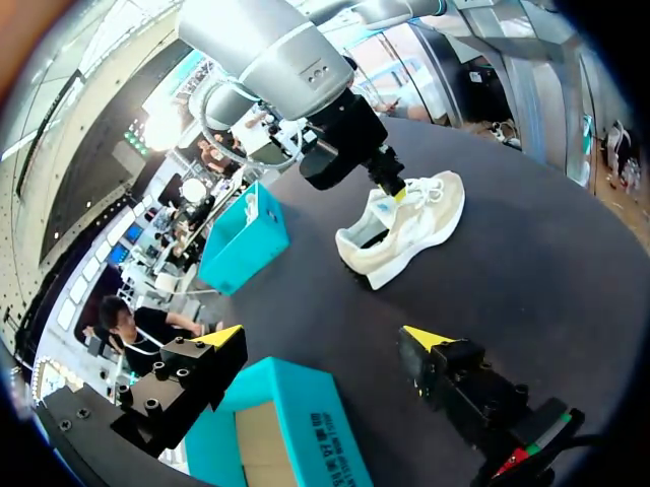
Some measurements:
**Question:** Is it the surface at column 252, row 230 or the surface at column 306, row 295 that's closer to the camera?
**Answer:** It looks like the surface at column 306, row 295 is nearer.

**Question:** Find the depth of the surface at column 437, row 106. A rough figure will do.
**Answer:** That's 1571 mm.

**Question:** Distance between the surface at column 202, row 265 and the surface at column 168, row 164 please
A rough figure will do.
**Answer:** I get 5817 mm.

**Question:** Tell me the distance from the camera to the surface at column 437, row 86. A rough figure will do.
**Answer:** Maybe 1392 mm.

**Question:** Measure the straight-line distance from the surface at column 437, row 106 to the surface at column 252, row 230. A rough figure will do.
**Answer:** About 2157 mm.

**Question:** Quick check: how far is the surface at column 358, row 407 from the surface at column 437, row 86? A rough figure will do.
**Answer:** 2355 mm or so.

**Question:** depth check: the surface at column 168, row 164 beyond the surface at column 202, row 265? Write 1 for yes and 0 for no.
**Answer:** 1

